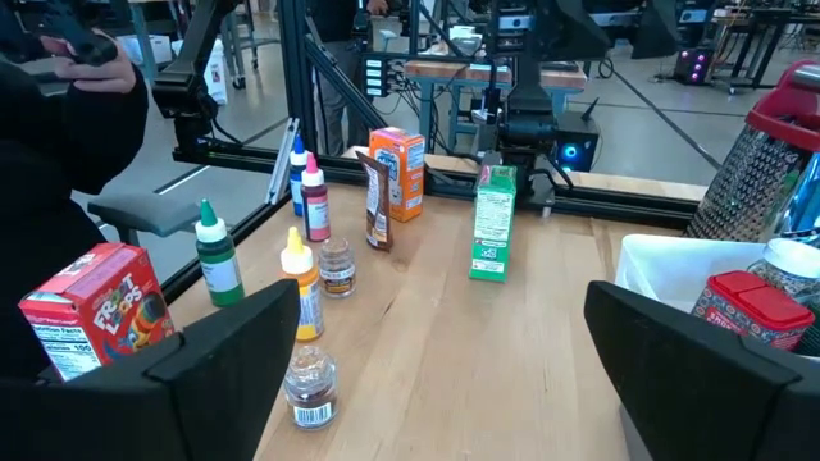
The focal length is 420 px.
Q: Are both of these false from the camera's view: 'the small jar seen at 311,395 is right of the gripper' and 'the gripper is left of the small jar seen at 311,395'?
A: yes
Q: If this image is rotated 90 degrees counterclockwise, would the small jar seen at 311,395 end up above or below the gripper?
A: below
